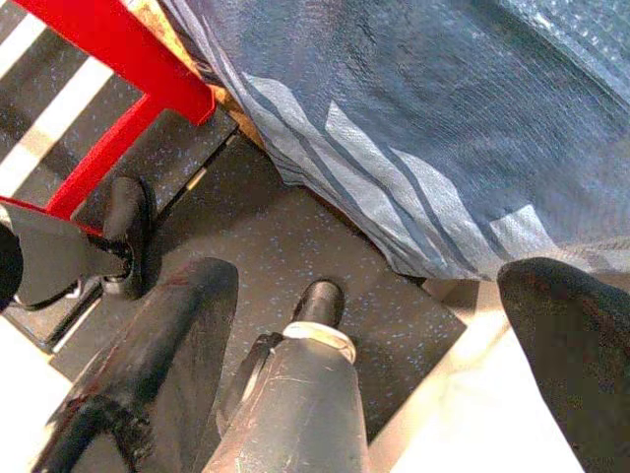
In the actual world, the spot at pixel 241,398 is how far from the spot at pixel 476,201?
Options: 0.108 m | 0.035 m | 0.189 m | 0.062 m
0.189 m
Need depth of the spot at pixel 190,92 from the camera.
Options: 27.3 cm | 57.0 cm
57.0 cm
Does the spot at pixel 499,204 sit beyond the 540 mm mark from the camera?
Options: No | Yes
No
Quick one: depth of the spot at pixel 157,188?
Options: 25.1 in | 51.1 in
25.1 in
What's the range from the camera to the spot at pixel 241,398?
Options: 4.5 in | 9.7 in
9.7 in
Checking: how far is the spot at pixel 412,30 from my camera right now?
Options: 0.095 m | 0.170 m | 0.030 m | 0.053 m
0.170 m
